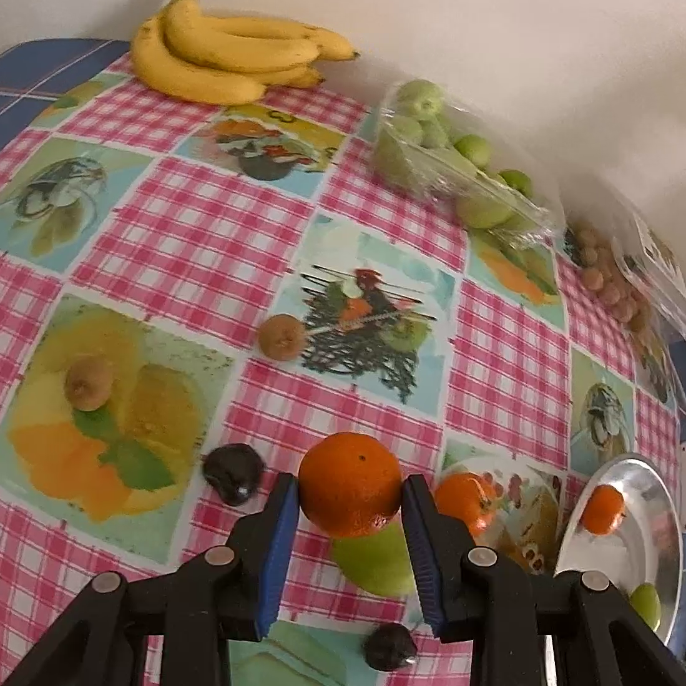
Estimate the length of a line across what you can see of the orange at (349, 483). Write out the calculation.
True size: about 3.4 cm
Edge pixels: (349, 432), (349, 537)
Size in the image = 537 - 432 = 105 px
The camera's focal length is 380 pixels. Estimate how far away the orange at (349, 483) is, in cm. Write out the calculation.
Distance from the camera = focal length * true size / size in the image = 380 * 3.4 / 105 = 12.3 cm
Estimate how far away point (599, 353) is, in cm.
31.6
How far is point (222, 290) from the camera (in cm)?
20.9
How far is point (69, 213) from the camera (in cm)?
18.8
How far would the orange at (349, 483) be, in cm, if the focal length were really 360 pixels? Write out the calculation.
Distance from the camera = focal length * true size / size in the image = 360 * 3.4 / 105 = 11.7 cm
